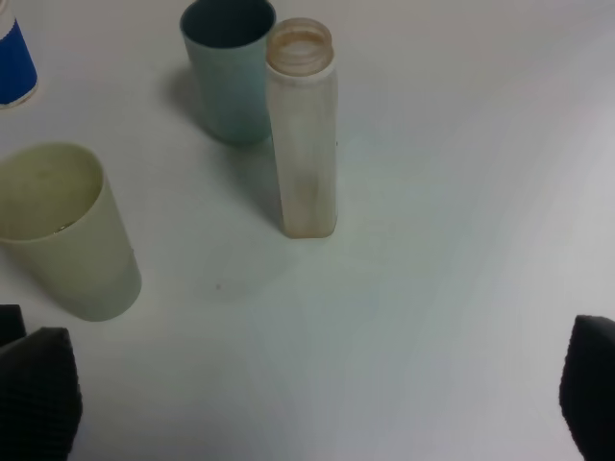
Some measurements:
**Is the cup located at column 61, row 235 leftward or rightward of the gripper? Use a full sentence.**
Measured against the claw, the cup located at column 61, row 235 lies left.

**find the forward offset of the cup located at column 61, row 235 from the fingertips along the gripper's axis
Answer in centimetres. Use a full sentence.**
In the gripper's forward direction, the gap from the tips to the cup located at column 61, row 235 measures 17.0 cm.

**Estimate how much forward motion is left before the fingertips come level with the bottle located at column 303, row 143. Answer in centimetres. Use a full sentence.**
Moving straight along its axis, the tool tip reaches the level of the bottle located at column 303, row 143 after 23.3 cm.

